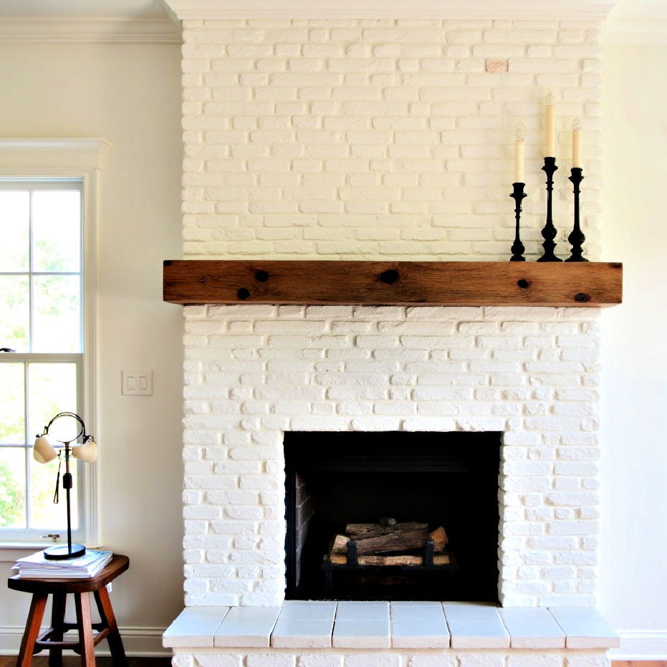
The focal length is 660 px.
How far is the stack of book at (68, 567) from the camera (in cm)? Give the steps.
Edges: (15, 563), (108, 563)
True span ≈ 35.7 cm
Span in pixels = 108 - 15 = 93 px
Depth = focal length · true span / span in pixels = 660 · 35.7 / 93 = 253.4 cm
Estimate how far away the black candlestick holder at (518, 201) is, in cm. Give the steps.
Edges: (518, 181), (518, 261)
True span ≈ 30.9 cm
Span in pixels = 261 - 181 = 80 px
Depth = focal length · true span / span in pixels = 660 · 30.9 / 80 = 254.9 cm
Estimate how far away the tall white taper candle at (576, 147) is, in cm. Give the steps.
Edges: (576, 121), (576, 167)
True span ≈ 17.6 cm
Span in pixels = 167 - 121 = 46 px
Depth = focal length · true span / span in pixels = 660 · 17.6 / 46 = 252.5 cm
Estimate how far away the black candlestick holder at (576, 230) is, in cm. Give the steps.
Edges: (576, 166), (576, 262)
True span ≈ 36.9 cm
Span in pixels = 262 - 166 = 96 px
Depth = focal length · true span / span in pixels = 660 · 36.9 / 96 = 253.7 cm
